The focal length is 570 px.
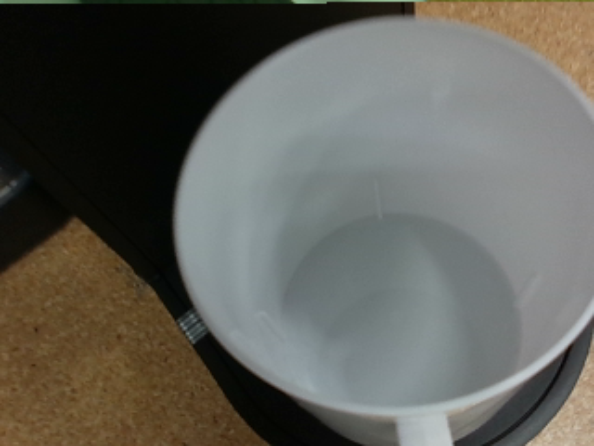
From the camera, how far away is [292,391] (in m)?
0.084

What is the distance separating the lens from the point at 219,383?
0.171 metres

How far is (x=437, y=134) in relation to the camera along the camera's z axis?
0.132m

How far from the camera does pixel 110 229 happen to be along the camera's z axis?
16.1 centimetres

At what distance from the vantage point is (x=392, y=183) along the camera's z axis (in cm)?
15.4

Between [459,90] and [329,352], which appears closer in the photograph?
[459,90]

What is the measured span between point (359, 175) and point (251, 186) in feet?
0.118

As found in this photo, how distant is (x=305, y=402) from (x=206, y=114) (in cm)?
8.9

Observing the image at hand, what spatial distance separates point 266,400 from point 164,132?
0.081 meters

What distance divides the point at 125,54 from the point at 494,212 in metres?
0.094

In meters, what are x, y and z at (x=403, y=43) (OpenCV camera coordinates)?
(0.019, -0.035, 0.112)

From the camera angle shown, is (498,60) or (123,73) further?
(123,73)

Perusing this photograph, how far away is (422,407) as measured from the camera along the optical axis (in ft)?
0.264

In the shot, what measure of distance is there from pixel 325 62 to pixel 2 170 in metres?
0.152

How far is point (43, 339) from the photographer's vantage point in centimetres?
21.9

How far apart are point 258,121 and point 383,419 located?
63mm

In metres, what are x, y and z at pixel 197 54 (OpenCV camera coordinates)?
(-0.026, -0.040, 0.136)

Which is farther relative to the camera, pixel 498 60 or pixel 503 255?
pixel 503 255

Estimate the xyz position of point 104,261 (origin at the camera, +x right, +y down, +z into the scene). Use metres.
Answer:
(-0.081, 0.016, 0.230)

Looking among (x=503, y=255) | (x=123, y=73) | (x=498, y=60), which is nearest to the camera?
(x=498, y=60)

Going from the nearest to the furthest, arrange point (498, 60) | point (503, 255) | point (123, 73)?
point (498, 60)
point (123, 73)
point (503, 255)

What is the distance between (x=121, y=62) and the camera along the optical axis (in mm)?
125

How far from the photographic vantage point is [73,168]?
139 mm
